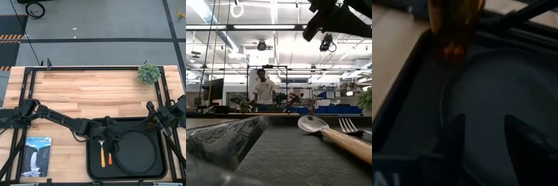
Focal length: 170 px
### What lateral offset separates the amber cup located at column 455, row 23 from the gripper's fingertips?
38 millimetres left.

